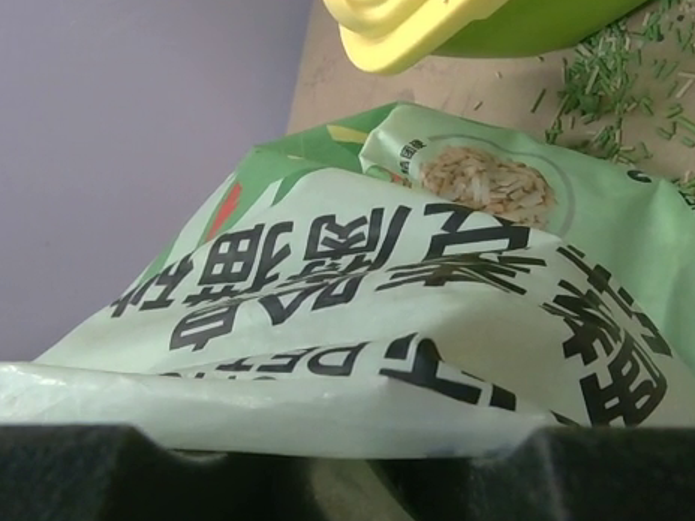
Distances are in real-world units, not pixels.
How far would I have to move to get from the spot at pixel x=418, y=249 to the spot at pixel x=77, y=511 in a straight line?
Estimated: 4.0 inches.
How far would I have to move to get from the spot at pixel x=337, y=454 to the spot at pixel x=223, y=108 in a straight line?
Estimated: 24.8 inches.
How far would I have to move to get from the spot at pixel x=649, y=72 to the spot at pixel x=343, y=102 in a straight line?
Estimated: 12.3 inches.
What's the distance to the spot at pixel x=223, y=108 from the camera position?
Its depth is about 25.7 inches.
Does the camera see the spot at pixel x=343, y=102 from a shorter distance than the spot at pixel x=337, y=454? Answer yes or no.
no
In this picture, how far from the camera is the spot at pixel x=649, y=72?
It's 8.1 inches away.
